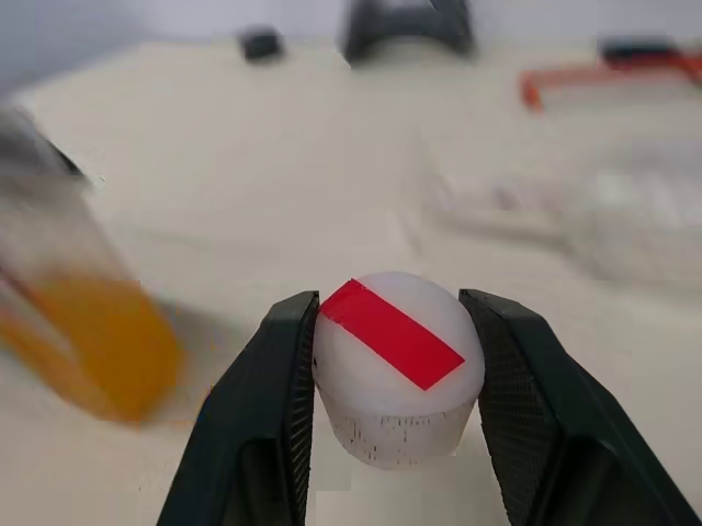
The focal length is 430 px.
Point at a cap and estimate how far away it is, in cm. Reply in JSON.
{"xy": [397, 367], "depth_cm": 7.8}
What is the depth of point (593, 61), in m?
0.476
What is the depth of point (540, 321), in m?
0.076
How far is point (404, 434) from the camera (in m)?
0.080
